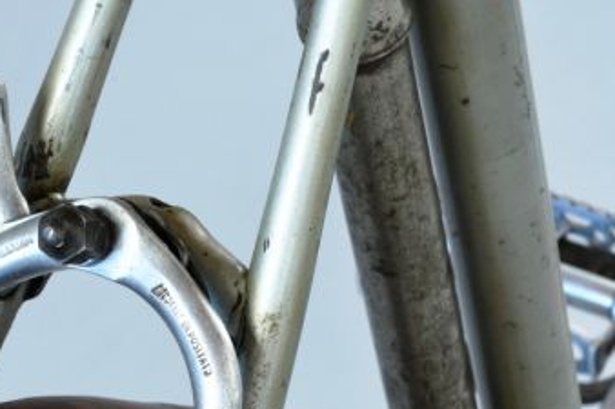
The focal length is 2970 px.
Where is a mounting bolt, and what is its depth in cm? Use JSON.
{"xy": [75, 235], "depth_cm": 71.0}
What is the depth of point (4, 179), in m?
0.762
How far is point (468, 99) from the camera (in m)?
0.901
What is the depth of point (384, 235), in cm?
90.3
